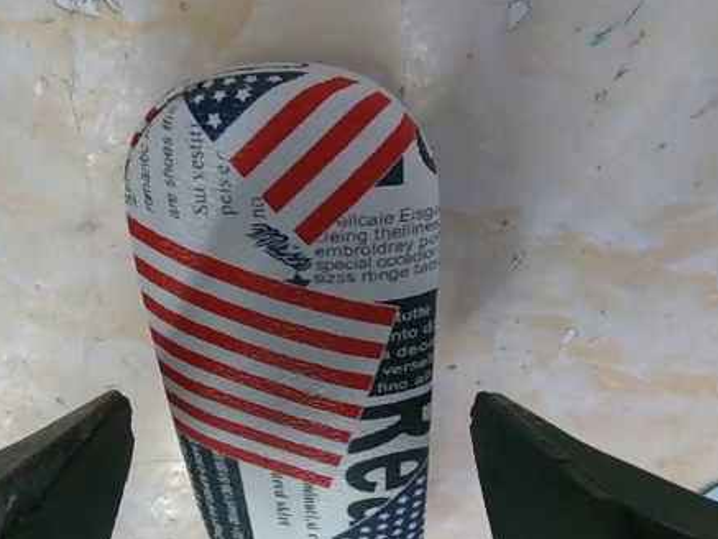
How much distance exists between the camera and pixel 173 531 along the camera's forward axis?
0.214 metres

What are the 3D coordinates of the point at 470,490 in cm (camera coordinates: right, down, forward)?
(3.6, 7.2, 20.7)

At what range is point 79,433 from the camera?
110mm

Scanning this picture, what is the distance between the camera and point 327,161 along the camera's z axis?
4.14 inches

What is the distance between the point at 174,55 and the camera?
5.08 inches

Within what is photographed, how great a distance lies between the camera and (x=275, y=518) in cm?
14.8

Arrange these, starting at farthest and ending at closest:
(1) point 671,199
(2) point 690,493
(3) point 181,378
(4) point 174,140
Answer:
(1) point 671,199 → (3) point 181,378 → (4) point 174,140 → (2) point 690,493

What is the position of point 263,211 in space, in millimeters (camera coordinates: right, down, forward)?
(-16, -10, 107)

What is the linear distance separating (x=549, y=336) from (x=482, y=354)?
0.059 feet

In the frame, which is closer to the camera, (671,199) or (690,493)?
(690,493)

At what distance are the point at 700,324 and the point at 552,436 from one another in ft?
0.273

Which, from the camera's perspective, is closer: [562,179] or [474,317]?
[562,179]

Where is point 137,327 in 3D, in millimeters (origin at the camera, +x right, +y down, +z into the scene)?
(-58, 15, 165)

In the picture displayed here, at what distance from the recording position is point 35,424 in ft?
0.602

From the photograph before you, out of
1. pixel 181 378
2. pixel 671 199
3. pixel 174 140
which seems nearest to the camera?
pixel 174 140

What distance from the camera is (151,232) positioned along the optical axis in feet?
0.377

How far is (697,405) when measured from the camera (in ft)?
0.621

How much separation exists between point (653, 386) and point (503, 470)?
8.1 centimetres

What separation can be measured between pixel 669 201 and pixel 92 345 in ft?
0.484

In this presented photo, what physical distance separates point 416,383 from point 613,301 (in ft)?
0.223

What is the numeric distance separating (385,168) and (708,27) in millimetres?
75

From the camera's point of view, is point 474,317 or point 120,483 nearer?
point 120,483

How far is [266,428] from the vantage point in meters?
0.131
